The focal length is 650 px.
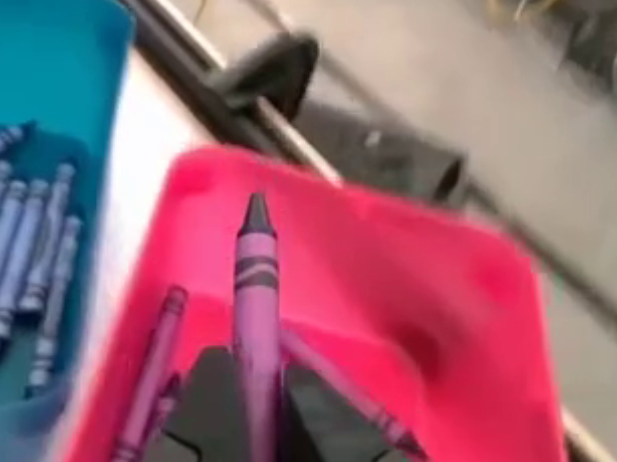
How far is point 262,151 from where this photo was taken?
0.338 metres

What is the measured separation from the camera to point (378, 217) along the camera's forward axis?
267 millimetres

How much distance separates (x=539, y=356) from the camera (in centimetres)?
21.1

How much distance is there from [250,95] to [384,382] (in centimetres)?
17.4

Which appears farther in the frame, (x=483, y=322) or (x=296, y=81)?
(x=296, y=81)

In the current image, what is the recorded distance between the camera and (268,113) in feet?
1.176

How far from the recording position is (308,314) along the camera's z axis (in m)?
0.276

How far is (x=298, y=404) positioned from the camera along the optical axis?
8.5cm

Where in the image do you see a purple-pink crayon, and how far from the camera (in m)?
(254, 312), 0.107 m

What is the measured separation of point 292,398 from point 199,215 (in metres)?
0.171

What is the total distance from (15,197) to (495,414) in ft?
0.673

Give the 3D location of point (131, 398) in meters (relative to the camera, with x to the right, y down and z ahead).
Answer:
(-0.062, 0.059, 0.218)

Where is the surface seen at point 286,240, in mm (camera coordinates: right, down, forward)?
(-10, 4, 275)

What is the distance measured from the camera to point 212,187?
0.249 meters

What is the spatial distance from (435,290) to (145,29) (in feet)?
0.731

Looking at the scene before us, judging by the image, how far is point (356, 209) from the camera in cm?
26.6

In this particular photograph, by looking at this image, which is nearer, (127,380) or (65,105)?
(127,380)
